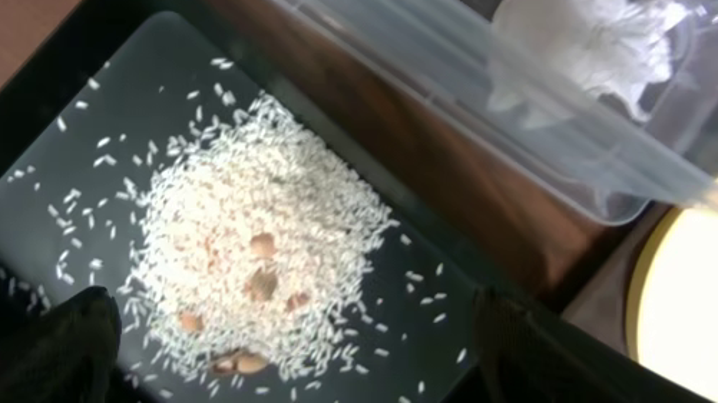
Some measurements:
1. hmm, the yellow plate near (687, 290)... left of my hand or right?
From what I can see, right.
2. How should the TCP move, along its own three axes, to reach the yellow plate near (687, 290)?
Shift 205 millimetres to the right, 99 millimetres down and 111 millimetres forward.
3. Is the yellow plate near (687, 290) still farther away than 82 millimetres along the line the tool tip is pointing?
Yes
